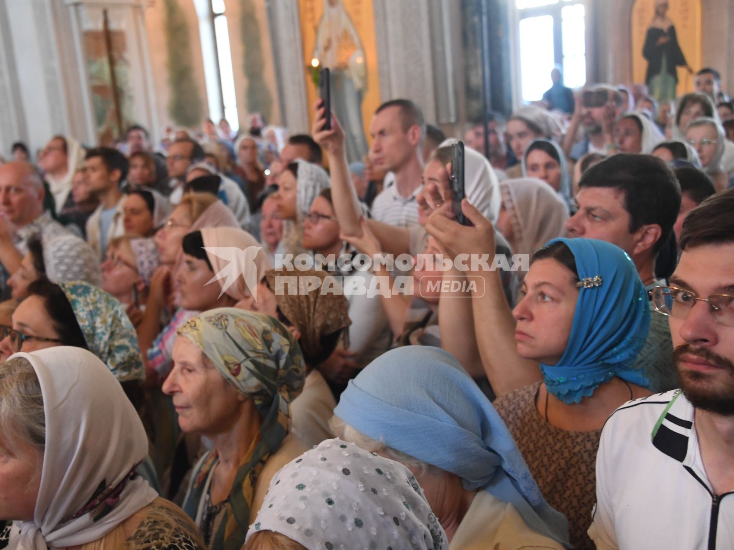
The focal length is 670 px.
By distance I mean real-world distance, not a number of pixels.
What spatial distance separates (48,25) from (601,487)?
12.5m

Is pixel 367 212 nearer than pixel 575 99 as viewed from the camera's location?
Yes

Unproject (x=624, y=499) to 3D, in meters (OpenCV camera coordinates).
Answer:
(0.48, 0.42, 1.26)

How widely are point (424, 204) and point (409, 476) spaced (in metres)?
1.74

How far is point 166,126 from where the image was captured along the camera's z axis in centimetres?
1314

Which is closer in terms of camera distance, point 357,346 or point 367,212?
point 357,346

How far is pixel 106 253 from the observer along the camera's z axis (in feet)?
12.8

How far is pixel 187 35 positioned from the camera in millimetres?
13662

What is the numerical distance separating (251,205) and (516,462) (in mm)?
5901

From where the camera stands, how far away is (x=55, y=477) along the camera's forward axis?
4.82 ft

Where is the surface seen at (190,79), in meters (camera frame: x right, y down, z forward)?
(-3.63, -4.01, 13.68)

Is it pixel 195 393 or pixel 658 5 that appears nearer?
pixel 195 393

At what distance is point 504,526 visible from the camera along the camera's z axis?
132cm

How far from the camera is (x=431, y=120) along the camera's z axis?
824cm

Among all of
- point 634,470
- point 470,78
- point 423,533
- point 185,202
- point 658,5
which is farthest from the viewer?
point 470,78

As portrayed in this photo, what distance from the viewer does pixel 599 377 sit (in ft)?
5.33

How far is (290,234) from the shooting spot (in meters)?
3.70

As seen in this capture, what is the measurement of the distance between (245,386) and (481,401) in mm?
756

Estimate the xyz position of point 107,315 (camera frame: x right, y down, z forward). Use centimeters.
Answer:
(-88, 14, 227)

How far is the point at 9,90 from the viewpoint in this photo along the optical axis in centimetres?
1173

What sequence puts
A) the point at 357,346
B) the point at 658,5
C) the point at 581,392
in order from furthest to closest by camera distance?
the point at 658,5 > the point at 357,346 > the point at 581,392

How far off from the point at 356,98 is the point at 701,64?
4.24 m

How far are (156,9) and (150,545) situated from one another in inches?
531
